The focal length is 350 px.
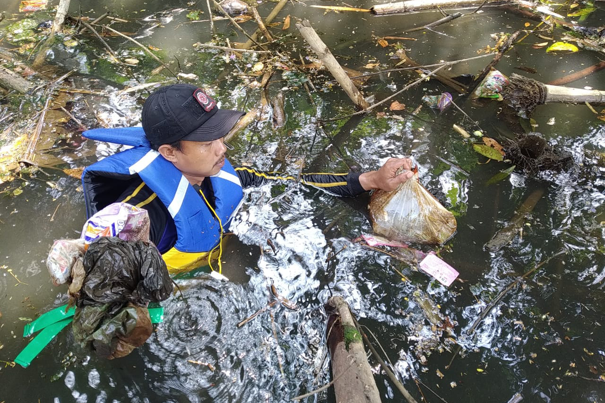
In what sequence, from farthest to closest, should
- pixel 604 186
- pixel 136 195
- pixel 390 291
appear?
pixel 604 186 → pixel 390 291 → pixel 136 195

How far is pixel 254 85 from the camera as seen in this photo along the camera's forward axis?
16.9 ft

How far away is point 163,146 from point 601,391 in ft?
11.1

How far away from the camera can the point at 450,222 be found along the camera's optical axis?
3.10m

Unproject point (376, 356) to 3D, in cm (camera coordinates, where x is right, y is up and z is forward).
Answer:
(52, -108, 241)

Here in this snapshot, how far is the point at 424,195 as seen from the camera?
9.82 ft

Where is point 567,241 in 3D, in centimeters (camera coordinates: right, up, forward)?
(237, -36, 309)

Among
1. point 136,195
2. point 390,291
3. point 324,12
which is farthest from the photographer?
point 324,12

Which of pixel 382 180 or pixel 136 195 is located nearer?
pixel 136 195

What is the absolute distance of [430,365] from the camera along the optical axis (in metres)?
2.46

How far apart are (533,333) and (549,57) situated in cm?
481

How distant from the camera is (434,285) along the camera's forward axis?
2869 mm

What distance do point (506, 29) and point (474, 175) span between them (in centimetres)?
409

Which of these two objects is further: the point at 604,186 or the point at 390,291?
the point at 604,186

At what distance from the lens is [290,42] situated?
6.08m

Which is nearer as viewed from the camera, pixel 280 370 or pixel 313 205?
pixel 280 370

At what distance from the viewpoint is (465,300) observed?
9.08 ft

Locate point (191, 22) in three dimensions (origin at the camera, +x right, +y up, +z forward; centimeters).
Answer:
(-219, 352, 682)

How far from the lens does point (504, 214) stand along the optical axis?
3355mm

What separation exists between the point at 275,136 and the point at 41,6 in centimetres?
700

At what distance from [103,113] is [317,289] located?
3920mm

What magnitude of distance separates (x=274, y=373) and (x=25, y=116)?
15.8 feet

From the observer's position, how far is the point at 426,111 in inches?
179
